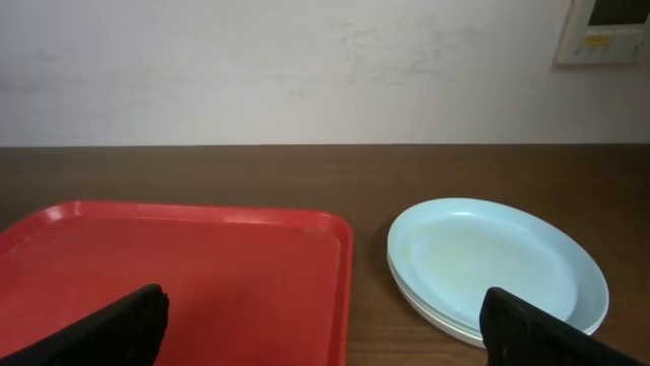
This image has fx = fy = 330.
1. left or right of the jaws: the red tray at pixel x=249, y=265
That's left.
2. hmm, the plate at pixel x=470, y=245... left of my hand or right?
right
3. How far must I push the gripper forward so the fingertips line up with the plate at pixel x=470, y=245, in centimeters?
Looks like 22.4 centimeters.
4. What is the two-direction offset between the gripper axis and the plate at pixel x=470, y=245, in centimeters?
The alignment correction needed for the plate at pixel x=470, y=245 in the gripper's own frame is 15.9 centimeters to the right and 13.9 centimeters down.
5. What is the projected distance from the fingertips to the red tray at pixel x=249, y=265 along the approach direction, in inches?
About 8.1 inches along the axis.
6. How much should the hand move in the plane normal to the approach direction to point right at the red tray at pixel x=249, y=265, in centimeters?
Go 7.8 centimeters to the left and 15.4 centimeters down.
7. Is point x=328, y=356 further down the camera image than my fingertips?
Yes.
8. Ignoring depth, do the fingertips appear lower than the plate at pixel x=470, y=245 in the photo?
Yes.
